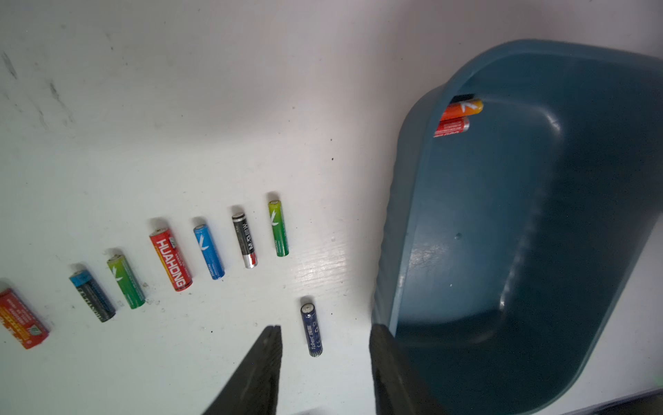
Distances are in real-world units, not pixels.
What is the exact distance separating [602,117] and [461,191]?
3.68 inches

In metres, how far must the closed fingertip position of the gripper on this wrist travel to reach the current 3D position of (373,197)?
0.118

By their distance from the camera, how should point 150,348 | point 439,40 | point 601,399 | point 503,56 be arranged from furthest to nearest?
1. point 601,399
2. point 150,348
3. point 439,40
4. point 503,56

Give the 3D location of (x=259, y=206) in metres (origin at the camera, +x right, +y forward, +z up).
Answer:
(-0.056, 0.186, -0.001)

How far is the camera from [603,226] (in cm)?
16.6

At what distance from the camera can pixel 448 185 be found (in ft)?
0.639

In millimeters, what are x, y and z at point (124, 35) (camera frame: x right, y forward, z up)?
(-129, 146, 100)

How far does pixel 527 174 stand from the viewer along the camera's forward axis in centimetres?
19.8

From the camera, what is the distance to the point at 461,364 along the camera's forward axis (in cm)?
22.3

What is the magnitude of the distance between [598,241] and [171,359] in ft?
1.197

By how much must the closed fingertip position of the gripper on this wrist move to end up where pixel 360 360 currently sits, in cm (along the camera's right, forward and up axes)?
(3.3, 14.7, -10.2)

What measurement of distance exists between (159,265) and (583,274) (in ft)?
1.091

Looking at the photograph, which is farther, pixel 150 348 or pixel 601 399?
pixel 601 399

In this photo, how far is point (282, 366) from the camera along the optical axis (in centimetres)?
23.4

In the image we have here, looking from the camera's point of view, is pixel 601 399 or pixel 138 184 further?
pixel 601 399

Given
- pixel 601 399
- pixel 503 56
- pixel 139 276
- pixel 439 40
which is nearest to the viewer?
pixel 503 56

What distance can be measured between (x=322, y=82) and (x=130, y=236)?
184 mm

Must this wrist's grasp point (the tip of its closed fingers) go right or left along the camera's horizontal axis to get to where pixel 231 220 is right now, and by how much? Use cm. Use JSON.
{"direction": "left", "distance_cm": 7.9}

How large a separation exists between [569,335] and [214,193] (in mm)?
299

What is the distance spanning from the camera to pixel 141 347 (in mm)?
211

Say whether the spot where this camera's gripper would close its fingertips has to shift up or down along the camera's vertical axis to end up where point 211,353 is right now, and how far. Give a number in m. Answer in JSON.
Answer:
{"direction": "down", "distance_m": 0.082}

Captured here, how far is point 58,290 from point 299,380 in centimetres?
22.4

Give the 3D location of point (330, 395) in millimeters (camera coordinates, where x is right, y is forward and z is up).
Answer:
(1, 253, -194)

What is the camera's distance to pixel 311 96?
6.57 inches

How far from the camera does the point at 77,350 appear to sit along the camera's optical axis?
0.672 ft

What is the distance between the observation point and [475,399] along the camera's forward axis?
0.200 meters
